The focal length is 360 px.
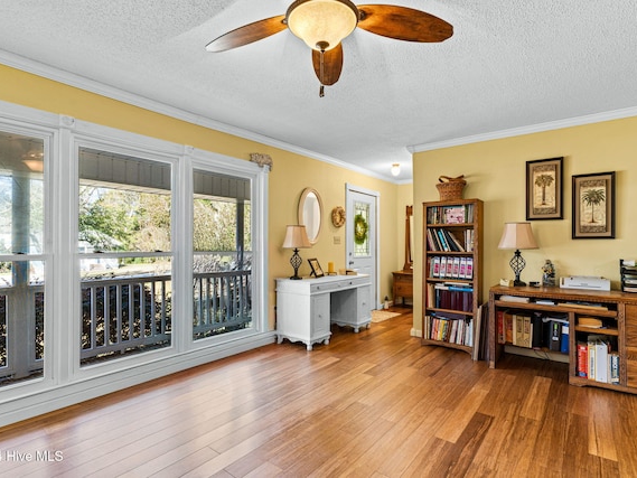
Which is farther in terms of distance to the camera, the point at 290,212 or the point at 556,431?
the point at 290,212

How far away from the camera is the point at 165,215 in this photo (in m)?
3.34

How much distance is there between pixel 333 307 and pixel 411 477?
3.25m

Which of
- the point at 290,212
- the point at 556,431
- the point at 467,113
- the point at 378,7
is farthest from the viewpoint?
the point at 290,212

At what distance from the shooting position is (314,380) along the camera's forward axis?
3.10 metres

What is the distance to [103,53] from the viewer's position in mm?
2360

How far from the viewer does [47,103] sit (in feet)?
8.47

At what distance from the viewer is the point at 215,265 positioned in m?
3.81

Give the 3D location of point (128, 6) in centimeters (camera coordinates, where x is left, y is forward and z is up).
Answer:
(101, 190, 123)

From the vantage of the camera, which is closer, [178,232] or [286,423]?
[286,423]

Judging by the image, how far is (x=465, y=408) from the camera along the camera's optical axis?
2.60 meters

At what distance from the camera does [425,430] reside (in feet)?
7.49

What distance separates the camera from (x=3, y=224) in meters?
2.44

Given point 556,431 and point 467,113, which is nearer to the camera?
point 556,431

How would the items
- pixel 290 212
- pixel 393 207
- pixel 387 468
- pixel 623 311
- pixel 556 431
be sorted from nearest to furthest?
pixel 387 468
pixel 556 431
pixel 623 311
pixel 290 212
pixel 393 207

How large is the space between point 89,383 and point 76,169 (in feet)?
5.37

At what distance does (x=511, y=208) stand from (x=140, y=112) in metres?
3.78

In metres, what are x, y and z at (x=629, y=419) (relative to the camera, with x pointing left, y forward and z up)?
(-2.11, 2.43, -1.22)

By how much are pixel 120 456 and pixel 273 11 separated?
103 inches

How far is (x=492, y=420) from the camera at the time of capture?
241 cm

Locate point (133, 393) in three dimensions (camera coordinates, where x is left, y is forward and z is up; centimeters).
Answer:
(147, 285, -123)

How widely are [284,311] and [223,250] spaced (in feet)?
3.41

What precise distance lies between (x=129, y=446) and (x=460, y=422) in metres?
2.08
